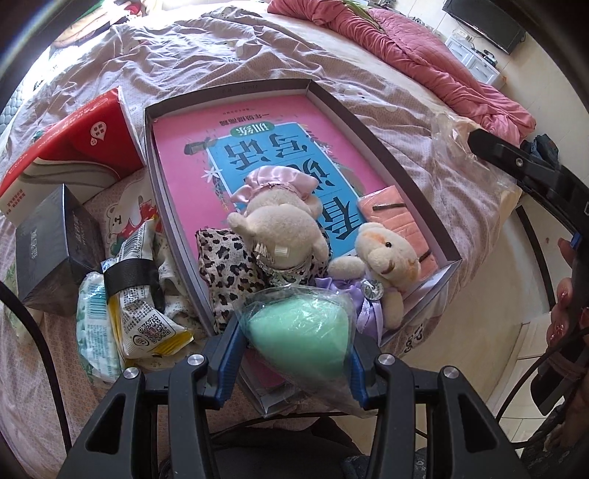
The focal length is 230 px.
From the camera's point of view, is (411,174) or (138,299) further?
(411,174)

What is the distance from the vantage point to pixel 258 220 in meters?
0.12

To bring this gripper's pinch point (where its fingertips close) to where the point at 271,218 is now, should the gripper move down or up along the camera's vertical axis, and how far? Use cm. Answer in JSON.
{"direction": "up", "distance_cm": 5.6}

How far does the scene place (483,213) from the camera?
253 millimetres

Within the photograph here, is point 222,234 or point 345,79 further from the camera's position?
point 345,79

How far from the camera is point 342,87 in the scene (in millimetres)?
304

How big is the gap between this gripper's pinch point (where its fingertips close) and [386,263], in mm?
69

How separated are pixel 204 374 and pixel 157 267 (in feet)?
0.31

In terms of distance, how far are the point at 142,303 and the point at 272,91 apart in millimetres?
285

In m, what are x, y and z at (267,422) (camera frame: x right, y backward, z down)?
(-0.020, -0.150, 0.135)

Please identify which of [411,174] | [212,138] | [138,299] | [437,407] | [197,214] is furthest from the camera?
[411,174]

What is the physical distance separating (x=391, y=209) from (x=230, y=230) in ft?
0.47

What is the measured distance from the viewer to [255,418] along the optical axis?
5.58 inches

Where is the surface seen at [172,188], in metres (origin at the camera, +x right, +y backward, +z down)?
(-0.106, -0.173, -0.061)

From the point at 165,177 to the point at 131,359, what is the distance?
0.15 meters

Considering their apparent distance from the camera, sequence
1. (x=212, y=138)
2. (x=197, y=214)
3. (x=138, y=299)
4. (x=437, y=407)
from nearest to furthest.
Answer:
(x=437, y=407)
(x=138, y=299)
(x=197, y=214)
(x=212, y=138)

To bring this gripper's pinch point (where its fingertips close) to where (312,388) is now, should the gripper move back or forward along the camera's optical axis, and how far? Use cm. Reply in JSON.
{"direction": "back", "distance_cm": 3.6}

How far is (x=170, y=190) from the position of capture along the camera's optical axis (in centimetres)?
17.2

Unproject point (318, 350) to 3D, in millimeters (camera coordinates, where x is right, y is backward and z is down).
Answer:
(11, -86, 38)

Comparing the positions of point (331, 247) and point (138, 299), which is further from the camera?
point (331, 247)

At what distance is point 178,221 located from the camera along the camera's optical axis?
0.17m

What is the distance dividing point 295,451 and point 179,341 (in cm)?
13.8

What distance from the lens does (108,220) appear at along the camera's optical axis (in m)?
0.16

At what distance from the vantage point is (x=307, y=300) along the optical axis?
0.10 meters

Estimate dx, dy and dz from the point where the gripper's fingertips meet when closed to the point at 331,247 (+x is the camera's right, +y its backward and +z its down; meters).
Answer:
(0.032, -0.055, -0.043)

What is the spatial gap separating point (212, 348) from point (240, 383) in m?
0.05

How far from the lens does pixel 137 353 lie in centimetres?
10.6
